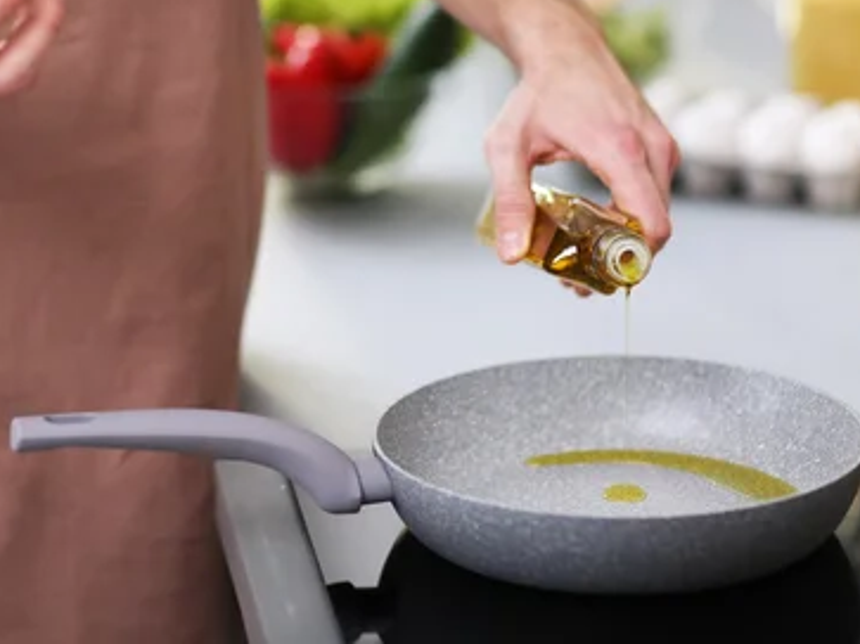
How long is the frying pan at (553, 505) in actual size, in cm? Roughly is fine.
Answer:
43 cm
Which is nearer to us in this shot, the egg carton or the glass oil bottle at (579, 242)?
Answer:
The glass oil bottle
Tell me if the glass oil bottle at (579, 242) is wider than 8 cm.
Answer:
Nope
